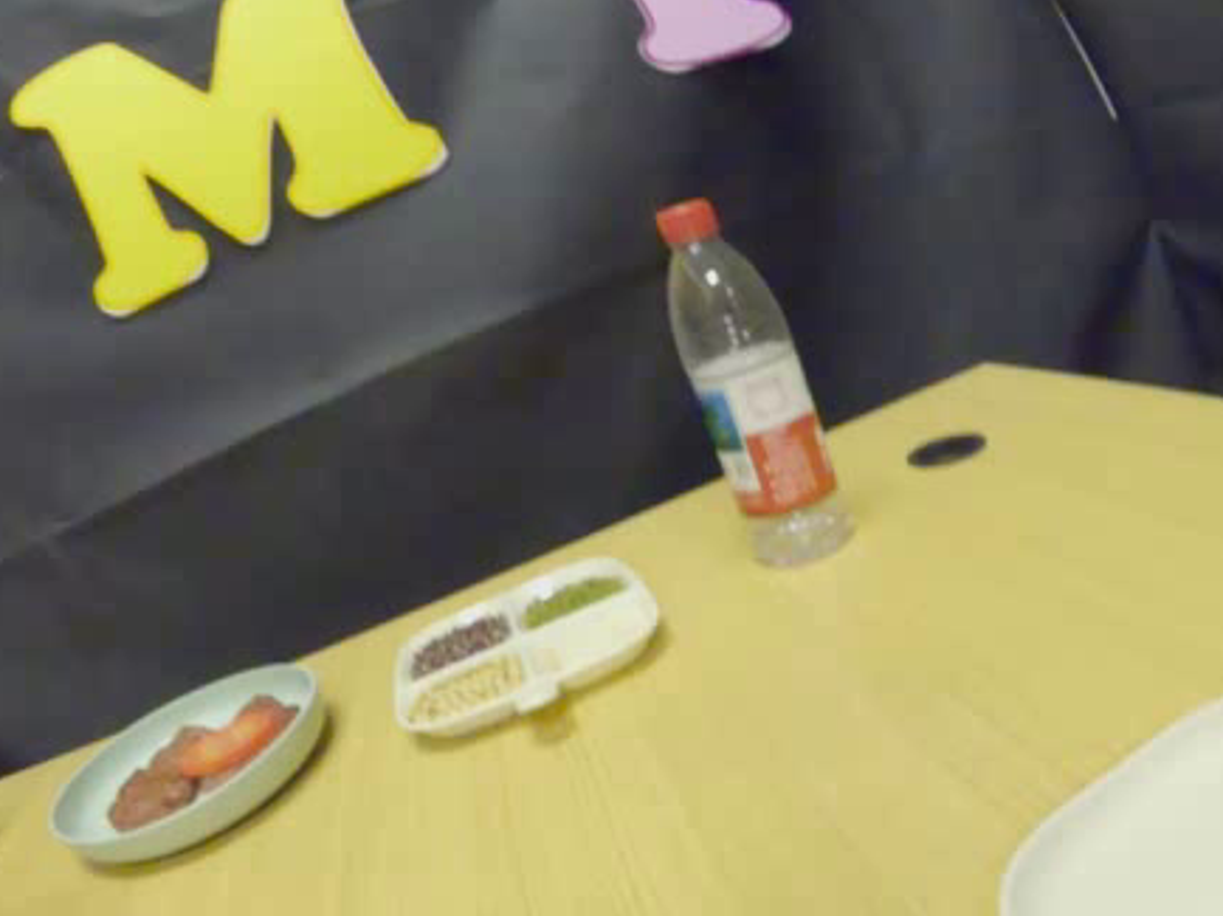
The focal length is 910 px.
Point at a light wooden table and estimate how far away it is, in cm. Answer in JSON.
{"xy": [863, 765], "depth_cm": 32.2}
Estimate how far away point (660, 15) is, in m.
0.721
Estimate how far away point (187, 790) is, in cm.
50.4
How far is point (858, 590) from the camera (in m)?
0.458
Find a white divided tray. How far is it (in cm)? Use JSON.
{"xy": [531, 644], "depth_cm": 53.1}
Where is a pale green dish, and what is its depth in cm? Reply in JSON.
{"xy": [193, 765], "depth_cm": 52.1}
